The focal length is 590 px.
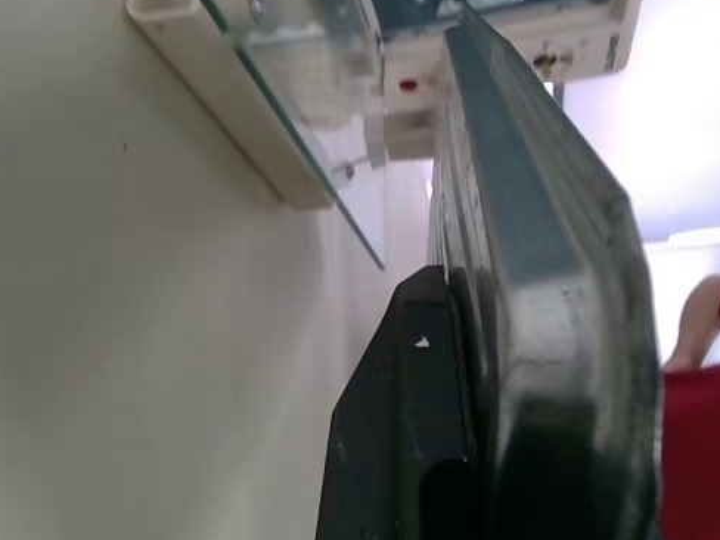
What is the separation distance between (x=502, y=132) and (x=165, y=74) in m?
0.14

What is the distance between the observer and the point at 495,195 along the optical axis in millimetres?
59

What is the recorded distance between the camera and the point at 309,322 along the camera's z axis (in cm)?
27.7

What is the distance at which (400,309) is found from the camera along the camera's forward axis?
7.5cm

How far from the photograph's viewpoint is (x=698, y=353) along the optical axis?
866 mm

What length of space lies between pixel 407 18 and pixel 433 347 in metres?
0.34

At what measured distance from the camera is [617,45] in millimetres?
353

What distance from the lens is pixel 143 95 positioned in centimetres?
16.4

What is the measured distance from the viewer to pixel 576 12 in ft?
1.09

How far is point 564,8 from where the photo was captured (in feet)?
1.10

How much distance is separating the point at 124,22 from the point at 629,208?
0.491ft

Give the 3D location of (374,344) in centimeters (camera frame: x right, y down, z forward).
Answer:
(0.2, 0.9, 7.2)

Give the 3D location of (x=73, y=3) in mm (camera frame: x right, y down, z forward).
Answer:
(-68, -64, 140)

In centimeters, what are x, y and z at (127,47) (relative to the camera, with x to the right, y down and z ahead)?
(-6.3, -6.1, 15.9)

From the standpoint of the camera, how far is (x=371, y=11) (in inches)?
13.54

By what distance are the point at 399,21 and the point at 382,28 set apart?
0.037 feet

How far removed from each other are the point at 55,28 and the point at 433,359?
0.12 meters

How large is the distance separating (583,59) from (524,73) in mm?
346
